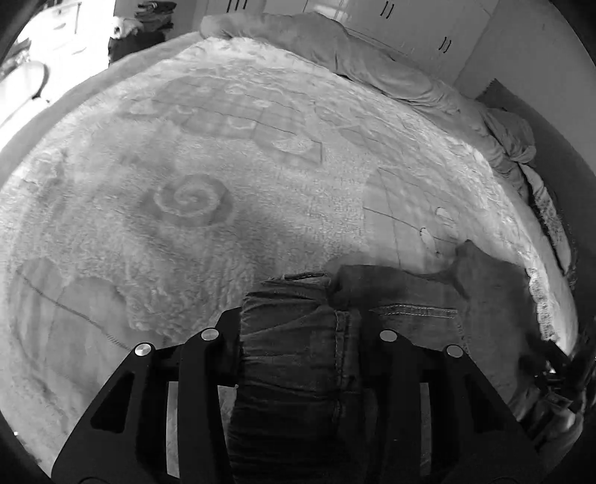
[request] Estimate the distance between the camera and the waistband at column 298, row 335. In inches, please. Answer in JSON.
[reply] {"result_in": 3.4}
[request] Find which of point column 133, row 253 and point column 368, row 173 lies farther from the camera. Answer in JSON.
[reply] {"result": "point column 368, row 173"}
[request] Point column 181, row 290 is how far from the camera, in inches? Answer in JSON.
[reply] {"result_in": 4.5}
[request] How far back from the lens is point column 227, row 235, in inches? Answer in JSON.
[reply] {"result_in": 5.8}
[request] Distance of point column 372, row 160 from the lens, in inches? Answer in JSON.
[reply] {"result_in": 10.6}
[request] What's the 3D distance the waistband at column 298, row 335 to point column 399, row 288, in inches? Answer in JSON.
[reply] {"result_in": 3.2}
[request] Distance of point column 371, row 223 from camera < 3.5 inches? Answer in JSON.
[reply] {"result": false}
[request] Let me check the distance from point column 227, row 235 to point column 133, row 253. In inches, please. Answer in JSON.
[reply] {"result_in": 2.5}
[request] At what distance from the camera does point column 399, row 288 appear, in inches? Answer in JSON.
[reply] {"result_in": 5.3}
